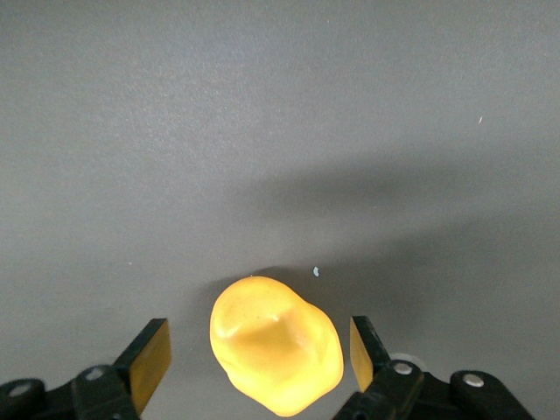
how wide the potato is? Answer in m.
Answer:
0.087
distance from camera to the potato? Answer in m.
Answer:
0.191
